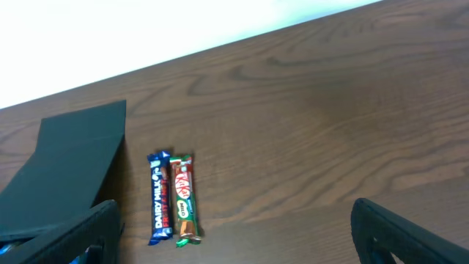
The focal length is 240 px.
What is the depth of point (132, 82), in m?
0.510
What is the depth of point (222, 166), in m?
0.403
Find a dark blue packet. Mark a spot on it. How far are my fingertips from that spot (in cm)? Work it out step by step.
Where the fingertips would meet: pixel (231, 218), depth ~ 9.5 cm
Dark blue packet: pixel (158, 158), depth ~ 41.0 cm
Forward = object depth - fingertip depth = 41.0 - 9.5 = 31.5 cm
Right of the fingertips ~ -12.7 cm
Down from the fingertips ~ 1.3 cm
Total distance = sqrt(forward**2 + right**2 + down**2) = sqrt(31.5**2 + (-12.7)**2 + 1.3**2) = 34.0 cm
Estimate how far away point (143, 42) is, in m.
0.477
